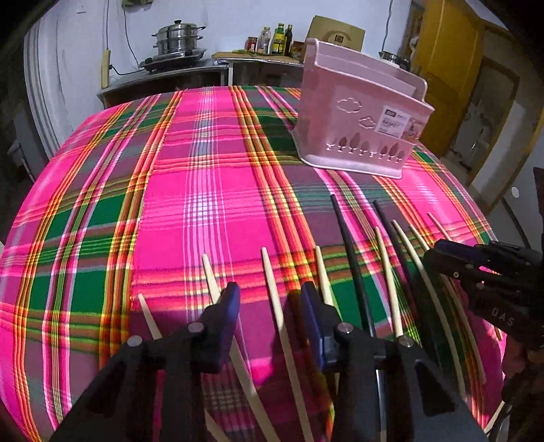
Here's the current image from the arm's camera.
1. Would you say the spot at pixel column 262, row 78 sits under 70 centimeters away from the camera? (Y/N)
N
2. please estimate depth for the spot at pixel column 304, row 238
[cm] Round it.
Approximately 16 centimeters
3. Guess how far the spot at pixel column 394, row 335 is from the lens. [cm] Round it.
Approximately 11 centimeters
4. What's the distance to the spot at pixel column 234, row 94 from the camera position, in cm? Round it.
Approximately 36 centimeters
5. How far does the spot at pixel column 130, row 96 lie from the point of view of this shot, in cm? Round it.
Approximately 82 centimeters
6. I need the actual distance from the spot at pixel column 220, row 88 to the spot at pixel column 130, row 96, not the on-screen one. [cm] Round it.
Approximately 95 centimeters
